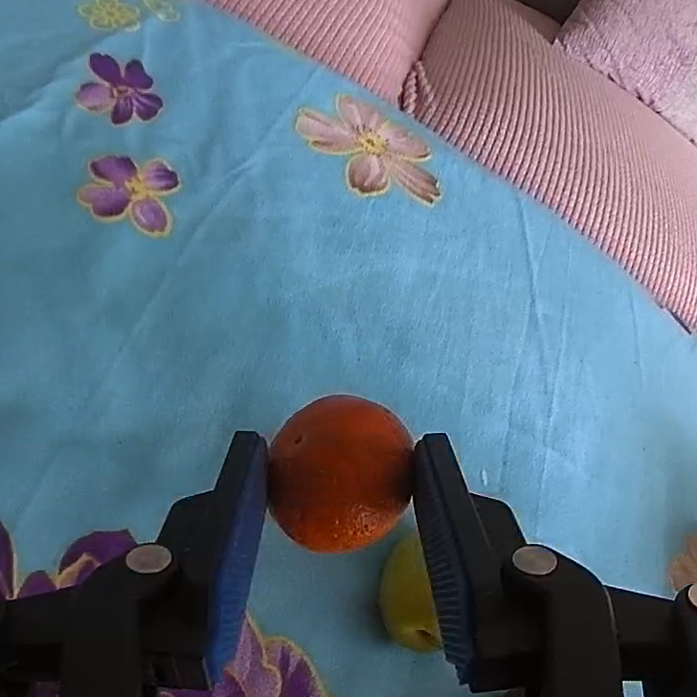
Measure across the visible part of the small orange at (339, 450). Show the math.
Physical size ≈ 3.5 cm
Edge pixels: (339, 394), (339, 551)
Size in the image = 551 − 394 = 157 px
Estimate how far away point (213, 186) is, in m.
0.245
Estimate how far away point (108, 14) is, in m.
0.277
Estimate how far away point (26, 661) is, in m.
0.060
